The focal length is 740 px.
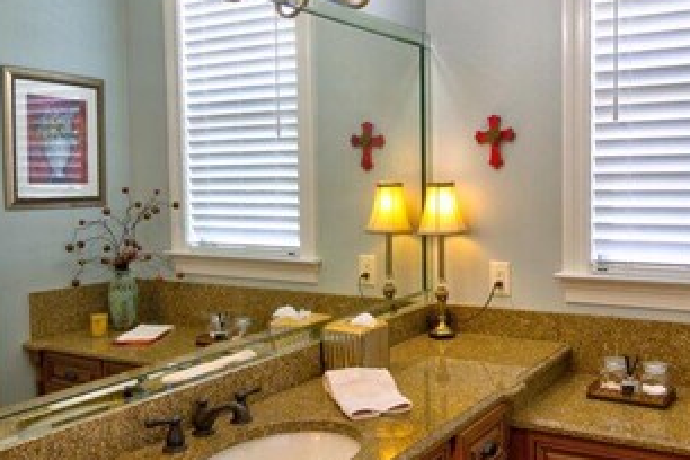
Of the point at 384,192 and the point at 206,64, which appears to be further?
the point at 384,192

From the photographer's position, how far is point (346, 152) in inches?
97.5

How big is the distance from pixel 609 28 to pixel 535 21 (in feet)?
0.87

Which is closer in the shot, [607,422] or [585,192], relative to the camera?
[607,422]

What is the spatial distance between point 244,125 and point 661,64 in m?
1.33

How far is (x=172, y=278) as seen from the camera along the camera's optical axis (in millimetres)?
1826

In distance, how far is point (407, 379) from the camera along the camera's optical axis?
7.12 ft

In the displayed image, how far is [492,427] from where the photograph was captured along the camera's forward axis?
78.1 inches

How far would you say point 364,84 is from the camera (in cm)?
250

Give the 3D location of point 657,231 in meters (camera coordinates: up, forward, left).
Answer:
(0.00, 2.32, -1.03)

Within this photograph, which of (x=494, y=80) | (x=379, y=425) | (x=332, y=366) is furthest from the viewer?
(x=494, y=80)

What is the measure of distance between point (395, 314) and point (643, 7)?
1326mm

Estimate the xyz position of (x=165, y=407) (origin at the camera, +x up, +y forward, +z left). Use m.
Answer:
(-0.41, 1.74, 0.40)

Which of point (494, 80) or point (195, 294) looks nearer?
point (195, 294)

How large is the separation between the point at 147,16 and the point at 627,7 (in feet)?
4.94

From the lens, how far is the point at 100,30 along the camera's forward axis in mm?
1643

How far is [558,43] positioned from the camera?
246 cm

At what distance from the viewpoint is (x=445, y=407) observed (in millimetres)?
1893

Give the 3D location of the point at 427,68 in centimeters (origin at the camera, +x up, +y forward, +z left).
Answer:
(60, 274, -32)

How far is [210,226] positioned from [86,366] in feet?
1.56

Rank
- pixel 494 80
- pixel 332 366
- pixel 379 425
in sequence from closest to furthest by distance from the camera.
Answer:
pixel 379 425 → pixel 332 366 → pixel 494 80

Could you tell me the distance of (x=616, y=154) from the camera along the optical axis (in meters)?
2.38

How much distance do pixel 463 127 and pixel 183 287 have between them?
50.9 inches
